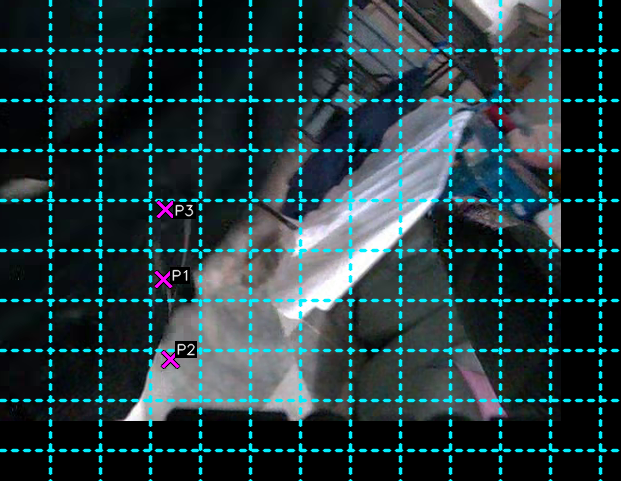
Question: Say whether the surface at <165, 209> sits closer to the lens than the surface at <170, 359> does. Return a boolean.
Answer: True

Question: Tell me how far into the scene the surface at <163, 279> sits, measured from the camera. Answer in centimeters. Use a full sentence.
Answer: The distance from the camera to the surface at <163, 279> is 8.0 centimeters.

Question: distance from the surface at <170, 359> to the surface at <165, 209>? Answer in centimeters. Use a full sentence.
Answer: The distance of the surface at <170, 359> from the surface at <165, 209> is about 89.3 centimeters.

